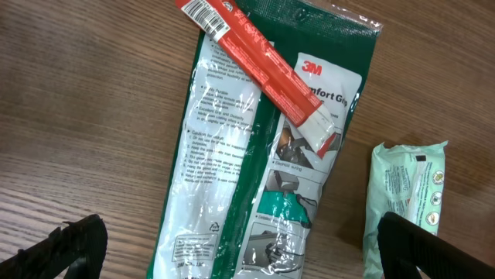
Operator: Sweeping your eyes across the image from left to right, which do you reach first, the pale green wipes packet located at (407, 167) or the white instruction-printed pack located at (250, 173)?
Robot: the white instruction-printed pack
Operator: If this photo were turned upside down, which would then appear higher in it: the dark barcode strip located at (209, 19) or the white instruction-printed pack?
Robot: the white instruction-printed pack
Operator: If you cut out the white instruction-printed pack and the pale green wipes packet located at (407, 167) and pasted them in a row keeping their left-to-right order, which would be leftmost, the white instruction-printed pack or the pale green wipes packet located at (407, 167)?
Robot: the white instruction-printed pack
